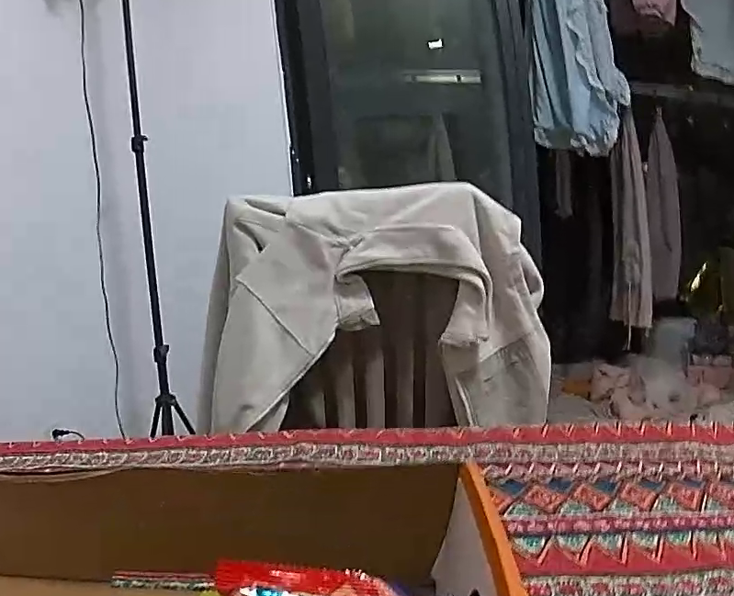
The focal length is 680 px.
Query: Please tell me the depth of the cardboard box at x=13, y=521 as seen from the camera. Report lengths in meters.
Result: 0.331 m
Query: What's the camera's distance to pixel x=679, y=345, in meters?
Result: 3.423 m
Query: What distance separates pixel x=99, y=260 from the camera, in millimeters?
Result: 1709 mm
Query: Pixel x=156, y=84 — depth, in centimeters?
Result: 172.7 cm
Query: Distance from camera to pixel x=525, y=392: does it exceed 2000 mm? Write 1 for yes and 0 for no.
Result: 0
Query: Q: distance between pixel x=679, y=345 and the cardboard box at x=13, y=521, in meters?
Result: 3.625 m
